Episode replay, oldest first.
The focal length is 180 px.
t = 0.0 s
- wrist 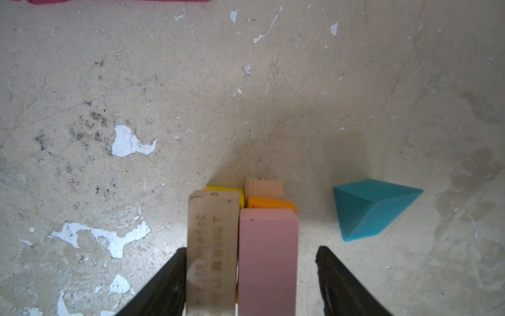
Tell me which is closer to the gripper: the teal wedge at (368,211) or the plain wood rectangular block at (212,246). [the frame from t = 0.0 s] The plain wood rectangular block.
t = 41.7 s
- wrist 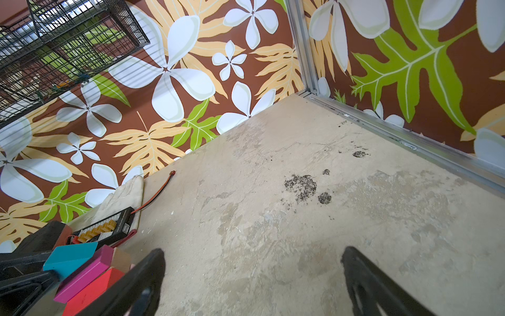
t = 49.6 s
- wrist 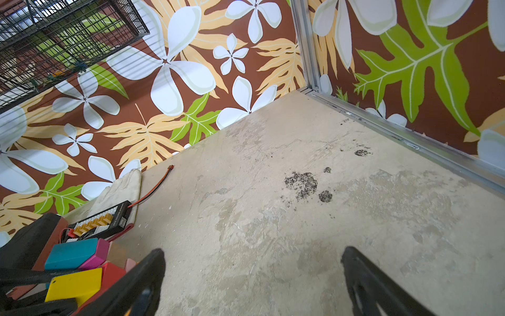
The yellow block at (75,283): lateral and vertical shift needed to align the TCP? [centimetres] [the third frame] Left 19.2 centimeters, then down 11.5 centimeters.
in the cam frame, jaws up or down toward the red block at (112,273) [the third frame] Down.
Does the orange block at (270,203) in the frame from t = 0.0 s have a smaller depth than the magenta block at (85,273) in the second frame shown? Yep.
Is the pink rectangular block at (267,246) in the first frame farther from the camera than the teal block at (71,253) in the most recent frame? Nope.
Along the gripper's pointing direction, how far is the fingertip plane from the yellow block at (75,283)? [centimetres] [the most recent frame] 5.5 centimeters.
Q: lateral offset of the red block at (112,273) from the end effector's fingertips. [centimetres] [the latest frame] Left 17.2 centimeters.
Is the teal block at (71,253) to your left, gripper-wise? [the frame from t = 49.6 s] Yep.
